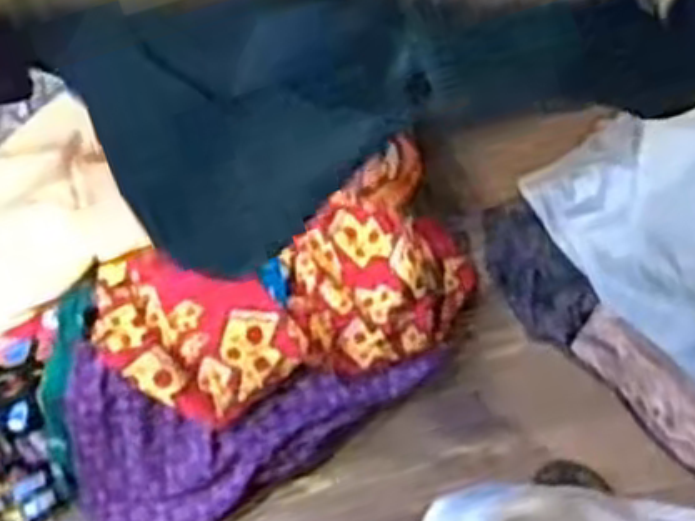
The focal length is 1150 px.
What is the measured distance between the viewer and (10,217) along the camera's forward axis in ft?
4.64

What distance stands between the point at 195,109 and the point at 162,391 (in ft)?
2.50

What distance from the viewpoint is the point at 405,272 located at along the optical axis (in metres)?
1.41

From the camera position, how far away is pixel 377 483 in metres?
1.51

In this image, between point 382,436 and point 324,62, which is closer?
point 324,62

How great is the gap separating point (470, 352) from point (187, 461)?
0.39 meters

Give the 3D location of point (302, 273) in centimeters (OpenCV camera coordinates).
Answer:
(-5.5, 1.6, 141.3)

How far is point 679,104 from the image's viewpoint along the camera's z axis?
0.80 meters

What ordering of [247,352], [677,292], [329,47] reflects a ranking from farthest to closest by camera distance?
[677,292] → [247,352] → [329,47]

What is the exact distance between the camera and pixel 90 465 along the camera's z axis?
1.38 m

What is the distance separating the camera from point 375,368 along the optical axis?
1.42 m

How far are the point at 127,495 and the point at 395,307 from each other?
39.3cm

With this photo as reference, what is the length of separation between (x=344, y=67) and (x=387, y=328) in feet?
2.68

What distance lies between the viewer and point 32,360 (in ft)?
4.42

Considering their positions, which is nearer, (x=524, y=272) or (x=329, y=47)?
(x=329, y=47)

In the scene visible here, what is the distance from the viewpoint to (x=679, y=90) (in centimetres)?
79.4

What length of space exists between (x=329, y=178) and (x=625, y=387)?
0.84 m

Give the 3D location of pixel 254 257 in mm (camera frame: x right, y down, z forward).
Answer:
(-57, -2, 715)

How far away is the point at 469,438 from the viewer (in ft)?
4.94

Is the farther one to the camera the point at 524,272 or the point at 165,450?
the point at 524,272

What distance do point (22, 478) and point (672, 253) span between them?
0.87 meters

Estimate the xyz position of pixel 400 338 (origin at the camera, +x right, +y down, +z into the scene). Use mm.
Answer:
(66, 97, 1424)

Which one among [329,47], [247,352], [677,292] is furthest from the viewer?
[677,292]
